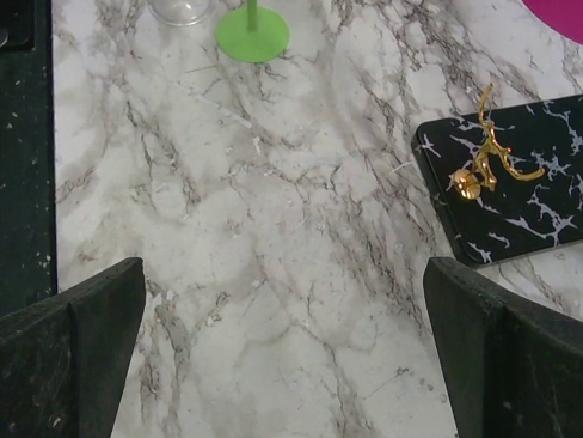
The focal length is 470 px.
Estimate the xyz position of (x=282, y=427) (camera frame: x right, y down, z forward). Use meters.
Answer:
(-0.006, 0.150, 0.341)

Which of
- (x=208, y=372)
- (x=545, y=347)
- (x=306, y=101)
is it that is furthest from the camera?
(x=306, y=101)

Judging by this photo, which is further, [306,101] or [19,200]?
[306,101]

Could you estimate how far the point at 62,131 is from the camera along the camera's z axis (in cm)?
42.4

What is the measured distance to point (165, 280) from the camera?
0.377m

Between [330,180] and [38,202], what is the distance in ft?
0.814

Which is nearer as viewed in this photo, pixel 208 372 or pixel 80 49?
pixel 208 372

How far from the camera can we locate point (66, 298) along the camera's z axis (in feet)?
0.356

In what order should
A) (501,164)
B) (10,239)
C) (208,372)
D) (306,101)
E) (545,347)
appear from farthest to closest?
(306,101), (501,164), (10,239), (208,372), (545,347)

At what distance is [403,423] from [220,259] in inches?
7.37

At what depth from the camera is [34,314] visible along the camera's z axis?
0.100m

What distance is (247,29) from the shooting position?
47.5cm

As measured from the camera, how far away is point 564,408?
0.072 m

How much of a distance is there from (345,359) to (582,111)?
1.084 feet

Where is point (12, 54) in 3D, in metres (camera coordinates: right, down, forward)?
(-0.269, -0.159, 0.455)

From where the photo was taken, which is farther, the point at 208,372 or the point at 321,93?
the point at 321,93

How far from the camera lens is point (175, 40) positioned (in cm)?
47.1

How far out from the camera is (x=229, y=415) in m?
0.342

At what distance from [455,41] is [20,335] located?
0.510 metres

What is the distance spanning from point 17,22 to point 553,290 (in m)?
0.558

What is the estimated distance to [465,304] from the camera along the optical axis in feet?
0.375

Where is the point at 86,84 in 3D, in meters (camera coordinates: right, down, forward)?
(-0.193, -0.127, 0.445)

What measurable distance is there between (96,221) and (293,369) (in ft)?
0.656
